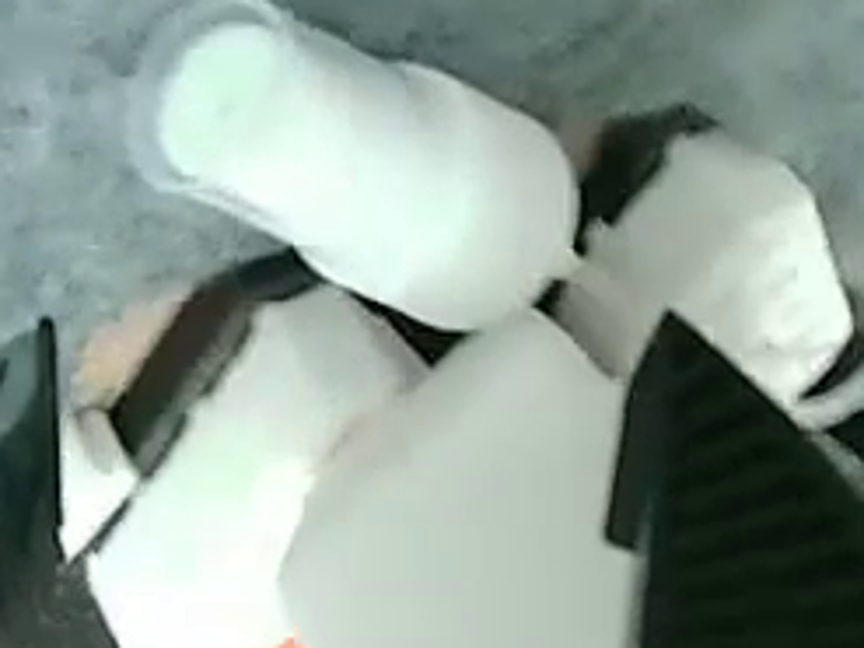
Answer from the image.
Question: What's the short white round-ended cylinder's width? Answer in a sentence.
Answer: That'd be about 2.2 centimetres.

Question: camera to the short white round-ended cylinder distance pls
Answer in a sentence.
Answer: The depth is 15.1 centimetres.

